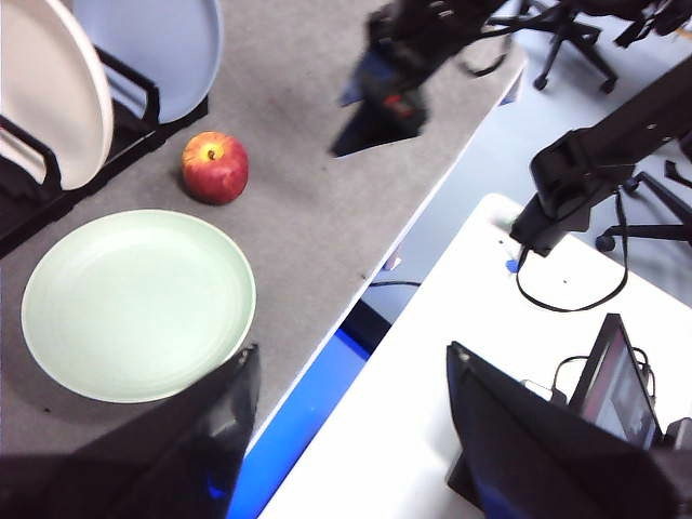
Measured against the claw, the plate at pixel (137, 303) lies left.
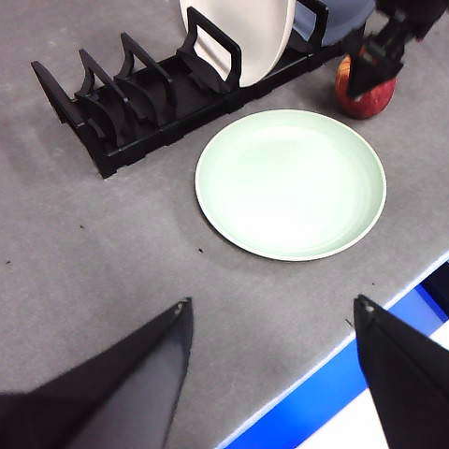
Measured against the claw, the rack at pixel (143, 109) lies left.
